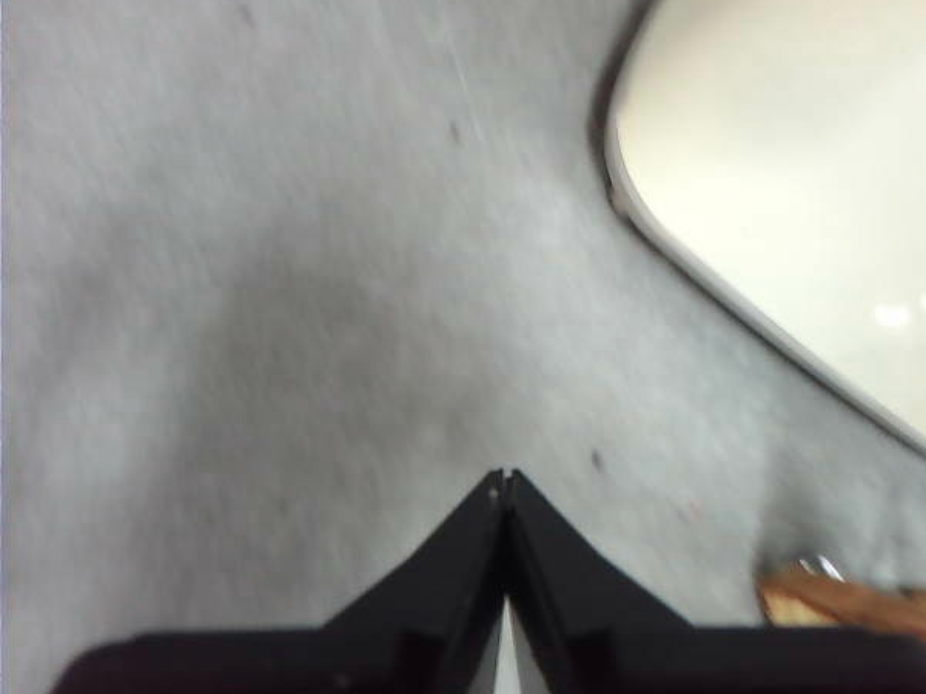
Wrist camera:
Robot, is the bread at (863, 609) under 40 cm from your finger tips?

yes

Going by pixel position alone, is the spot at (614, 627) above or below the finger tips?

below

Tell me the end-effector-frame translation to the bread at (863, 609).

right: 11.3 cm, then down: 8.3 cm, then forward: 6.5 cm

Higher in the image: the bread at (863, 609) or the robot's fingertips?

the robot's fingertips

